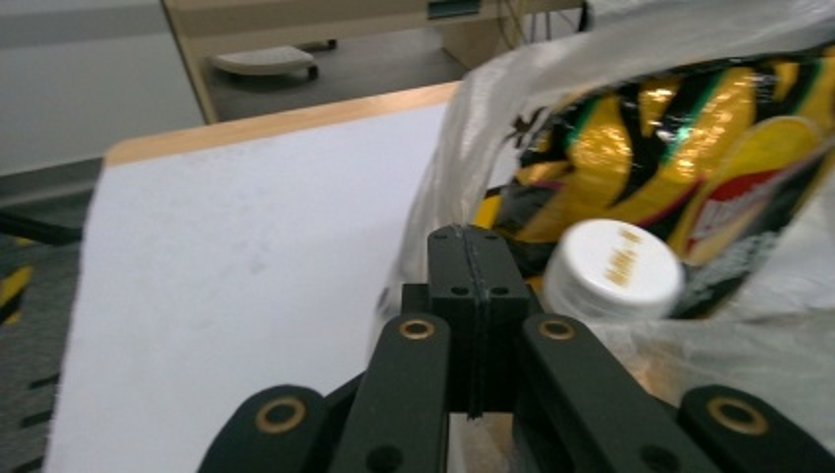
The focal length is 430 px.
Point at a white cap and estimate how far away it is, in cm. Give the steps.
Pixel: (613, 267)
Opposite edges: (546, 270), (684, 270)
Size in pixels = 684 - 546 = 138 px
Actual size: about 3.4 cm
Distance from the camera = focal length * actual size / size in pixels = 430 * 3.4 / 138 = 10.6 cm
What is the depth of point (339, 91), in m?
1.803
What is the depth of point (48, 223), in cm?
112.4
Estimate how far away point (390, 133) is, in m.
0.462
